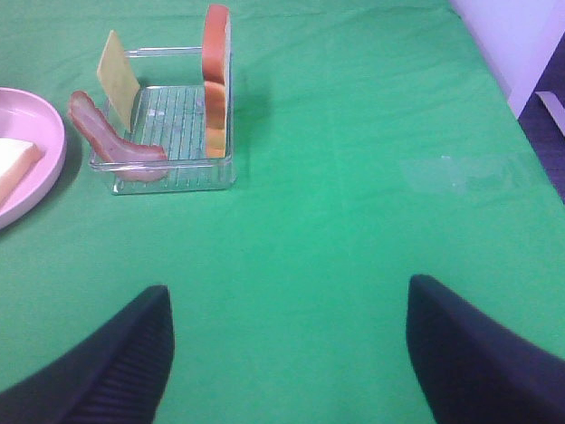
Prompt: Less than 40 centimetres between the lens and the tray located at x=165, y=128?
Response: no

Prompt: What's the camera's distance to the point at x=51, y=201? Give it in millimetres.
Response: 447 millimetres

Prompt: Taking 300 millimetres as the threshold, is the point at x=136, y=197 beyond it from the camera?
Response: yes

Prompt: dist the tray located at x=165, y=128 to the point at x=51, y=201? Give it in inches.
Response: 5.6 inches

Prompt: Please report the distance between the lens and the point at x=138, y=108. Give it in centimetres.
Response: 53.4 centimetres

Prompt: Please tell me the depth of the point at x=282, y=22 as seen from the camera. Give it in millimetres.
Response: 650 millimetres

